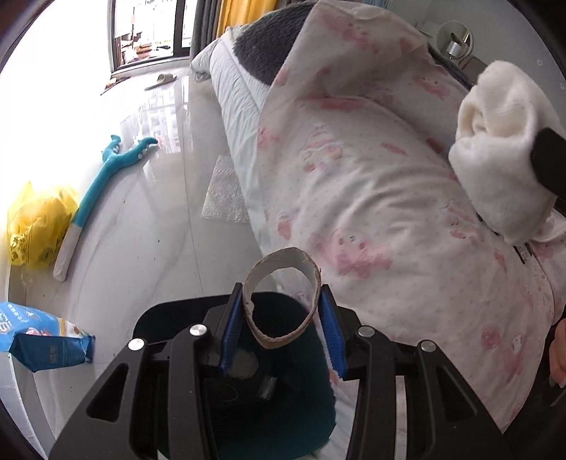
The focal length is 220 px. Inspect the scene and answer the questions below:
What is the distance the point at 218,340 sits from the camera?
74mm

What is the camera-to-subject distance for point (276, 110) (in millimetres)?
228

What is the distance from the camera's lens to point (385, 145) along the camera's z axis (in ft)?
0.627

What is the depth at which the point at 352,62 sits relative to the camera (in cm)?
18.4

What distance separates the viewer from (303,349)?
276mm

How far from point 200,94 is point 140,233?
3.096 ft

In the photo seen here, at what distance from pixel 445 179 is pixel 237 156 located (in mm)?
365

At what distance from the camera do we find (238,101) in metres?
0.398

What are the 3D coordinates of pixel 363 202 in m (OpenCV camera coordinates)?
(0.069, -0.026, 0.172)

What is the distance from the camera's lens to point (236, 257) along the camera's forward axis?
1.857 feet

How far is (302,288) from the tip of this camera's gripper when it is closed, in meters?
0.124

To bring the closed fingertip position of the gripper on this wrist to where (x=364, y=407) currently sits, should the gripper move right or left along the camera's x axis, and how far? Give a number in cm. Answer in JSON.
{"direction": "right", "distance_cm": 2.4}

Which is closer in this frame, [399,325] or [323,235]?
[399,325]

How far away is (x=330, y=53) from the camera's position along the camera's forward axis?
172 mm

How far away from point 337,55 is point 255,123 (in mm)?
181

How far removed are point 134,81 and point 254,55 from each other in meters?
1.683

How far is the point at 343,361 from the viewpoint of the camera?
6.7 cm

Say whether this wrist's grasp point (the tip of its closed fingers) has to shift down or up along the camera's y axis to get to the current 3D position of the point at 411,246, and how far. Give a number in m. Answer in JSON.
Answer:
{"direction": "up", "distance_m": 0.026}

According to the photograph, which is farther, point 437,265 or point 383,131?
point 383,131

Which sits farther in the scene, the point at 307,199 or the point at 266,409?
the point at 266,409

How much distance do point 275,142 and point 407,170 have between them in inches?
6.34

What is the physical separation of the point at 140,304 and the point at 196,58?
45.49 inches

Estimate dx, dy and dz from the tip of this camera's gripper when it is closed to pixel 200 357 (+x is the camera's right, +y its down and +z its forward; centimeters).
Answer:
(-2.9, 0.9, -6.6)

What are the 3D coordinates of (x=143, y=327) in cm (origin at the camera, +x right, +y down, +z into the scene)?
(-16.2, 10.9, 20.1)

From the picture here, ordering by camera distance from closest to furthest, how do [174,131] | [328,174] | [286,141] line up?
[328,174] < [286,141] < [174,131]

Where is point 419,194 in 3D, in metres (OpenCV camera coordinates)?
(0.119, -0.035, 0.158)

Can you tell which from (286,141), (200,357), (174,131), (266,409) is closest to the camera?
(200,357)
